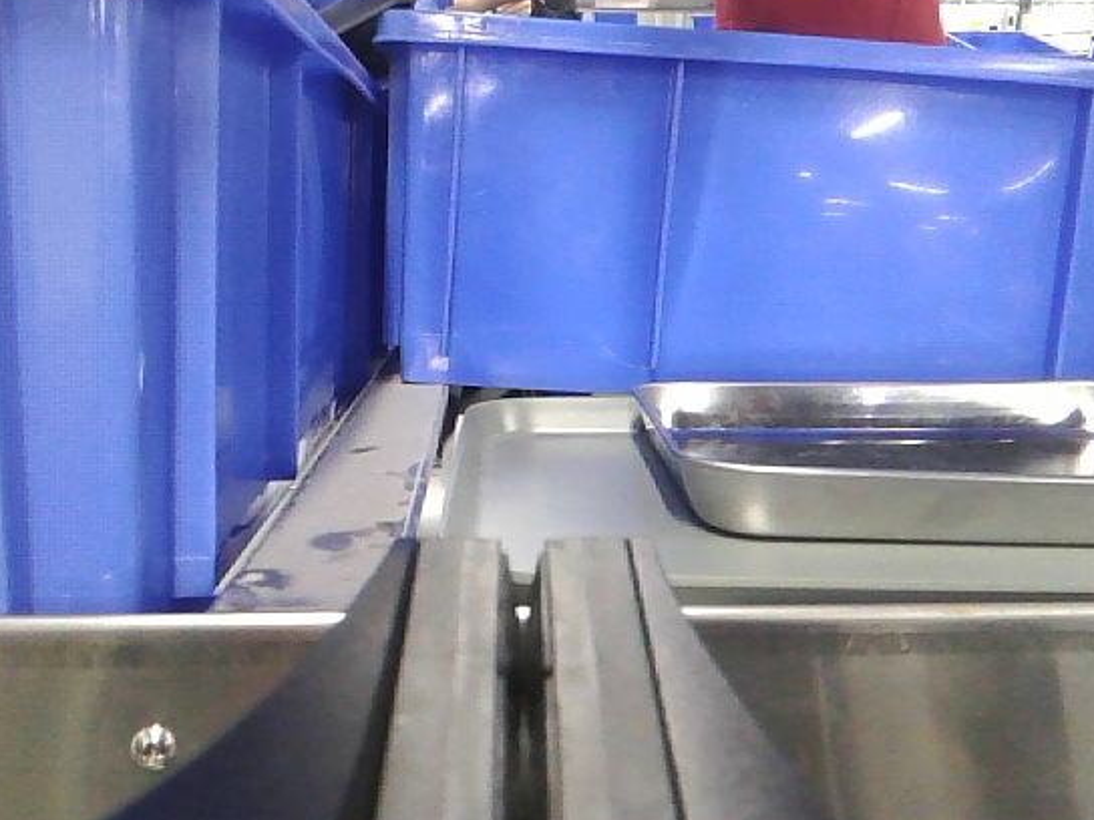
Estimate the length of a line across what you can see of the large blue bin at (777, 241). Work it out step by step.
Real size ≈ 16.7 cm
Opposite edges: (777, 35), (777, 378)
Apparent size = 378 - 35 = 343 px
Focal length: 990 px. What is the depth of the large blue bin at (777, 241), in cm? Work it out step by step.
Distance = focal length · real size / apparent size = 990 · 16.7 / 343 = 48.2 cm
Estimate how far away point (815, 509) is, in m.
0.36
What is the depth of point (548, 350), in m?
0.49
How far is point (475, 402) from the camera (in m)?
0.51
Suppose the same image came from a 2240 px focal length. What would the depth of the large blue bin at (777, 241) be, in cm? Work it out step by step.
Distance = focal length · real size / apparent size = 2240 · 16.7 / 343 = 109.1 cm
